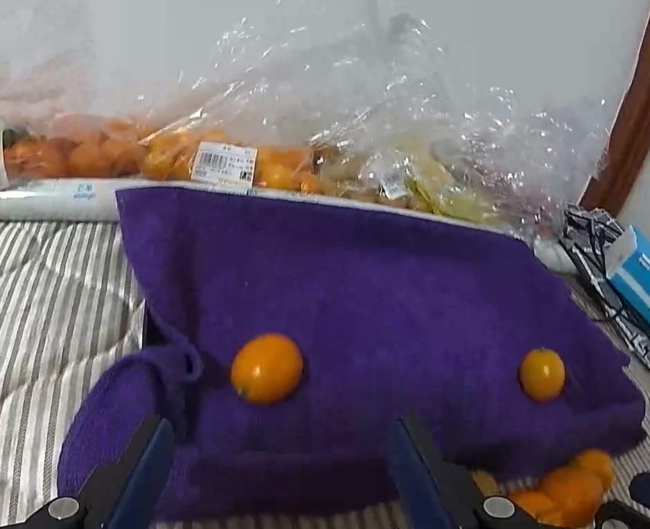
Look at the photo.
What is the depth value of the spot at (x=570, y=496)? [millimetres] approximately 171mm
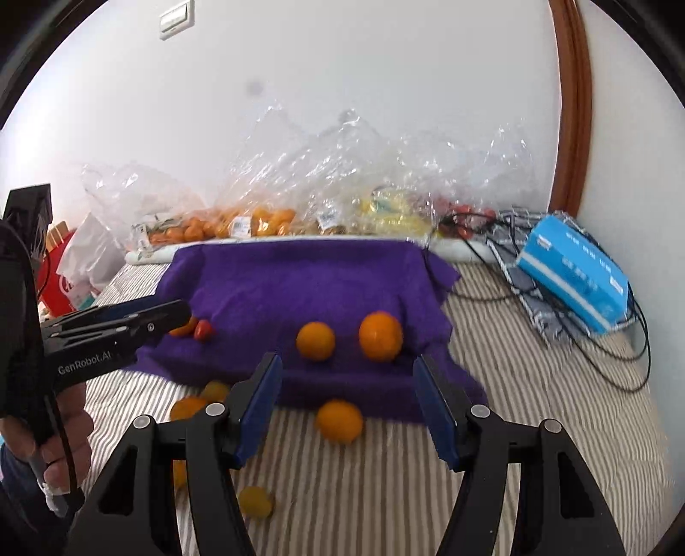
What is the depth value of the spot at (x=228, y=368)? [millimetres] approximately 192mm
